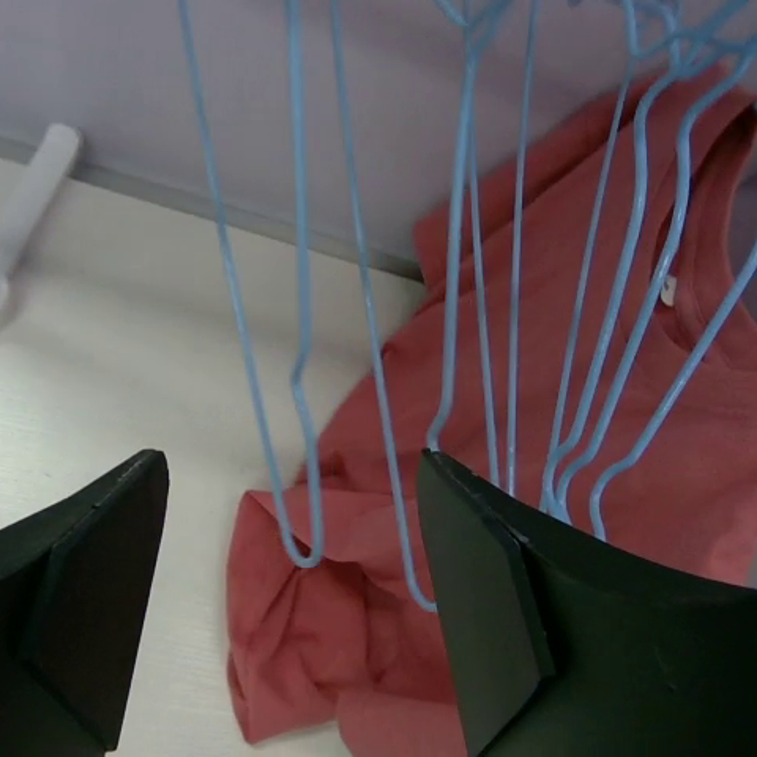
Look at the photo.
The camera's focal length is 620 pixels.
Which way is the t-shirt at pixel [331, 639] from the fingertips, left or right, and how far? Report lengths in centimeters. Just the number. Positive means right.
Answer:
+3.1
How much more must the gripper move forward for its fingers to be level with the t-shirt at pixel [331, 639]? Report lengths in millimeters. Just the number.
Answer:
72
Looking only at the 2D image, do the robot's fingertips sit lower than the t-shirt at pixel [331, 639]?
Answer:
no
